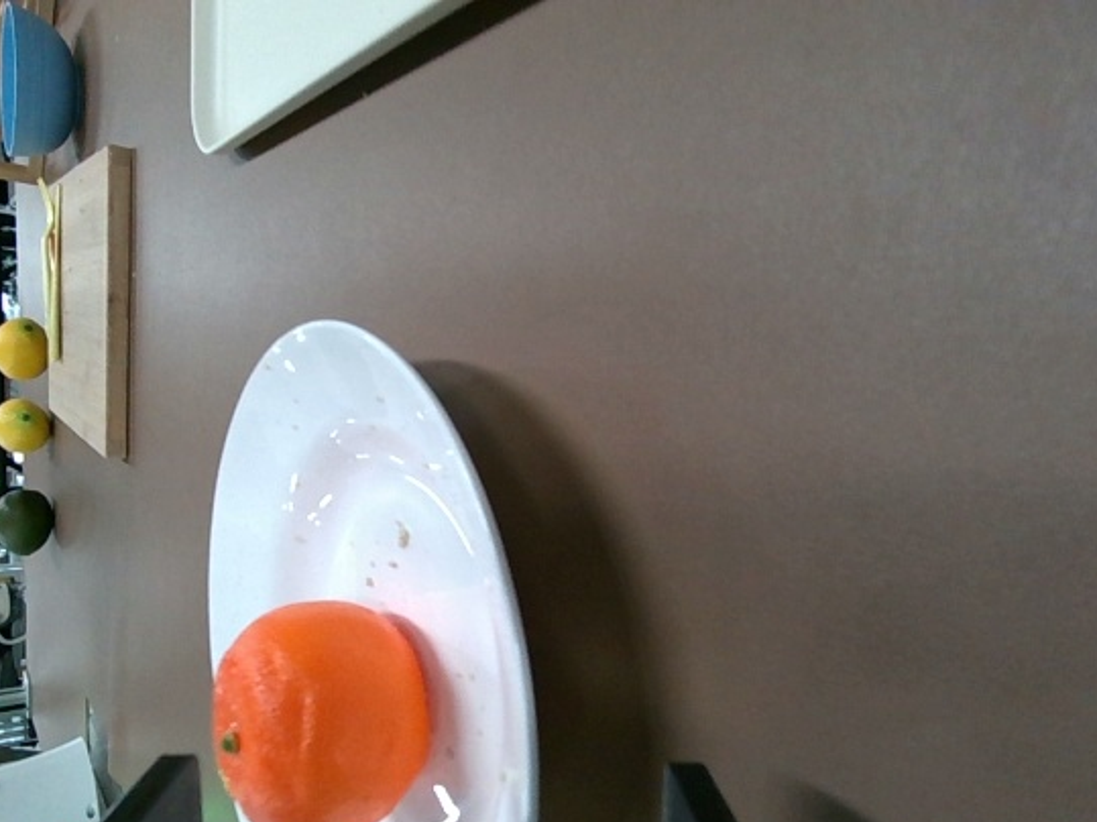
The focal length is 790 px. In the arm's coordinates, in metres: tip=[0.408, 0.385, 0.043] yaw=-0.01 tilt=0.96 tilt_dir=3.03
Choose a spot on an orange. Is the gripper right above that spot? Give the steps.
Orange: at (320, 696)
Where the gripper would land: (519, 755)
Error right in the image ≈ -0.074 m
Error up in the image ≈ -0.002 m
Image right, in the arm's axes = (cos(yaw), sin(yaw)) = (cos(-0.01), sin(-0.01)) = (1.000, -0.010)
Image up, in the arm's axes = (-sin(yaw), cos(yaw)) = (0.010, 1.000)
Move = error right · image right + error up · image up = -0.074 · (1.000, -0.010) + (-0.002) · (0.010, 1.000) = (-0.074, -0.001) m
New position = tip + move = (0.408, 0.385) + (-0.074, -0.001) = (0.334, 0.384) m
Length of the move = √((-0.074)² + (-0.001)²) = 0.074 m
Lined up (within 0.02 m)? 0.074 ≥ 0.02, so no
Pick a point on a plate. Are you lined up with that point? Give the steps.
Plate: at (349, 493)
Where the gripper would land: (519, 755)
Error right in the image ≈ -0.132 m
Error up in the image ≈ 0.055 m
Image right, in the arm's axes = (cos(yaw), sin(yaw)) = (cos(-0.01), sin(-0.01)) = (1.000, -0.010)
Image up, in the arm's axes = (-sin(yaw), cos(yaw)) = (0.010, 1.000)
Move = error right · image right + error up · image up = -0.132 · (1.000, -0.010) + 0.055 · (0.010, 1.000) = (-0.131, 0.056) m
New position = tip + move = (0.408, 0.385) + (-0.131, 0.056) = (0.277, 0.441) m
Length of the move = √((-0.131)² + 0.056²) = 0.142 m
Lined up (within 0.02 m)? 0.142 ≥ 0.02, so no
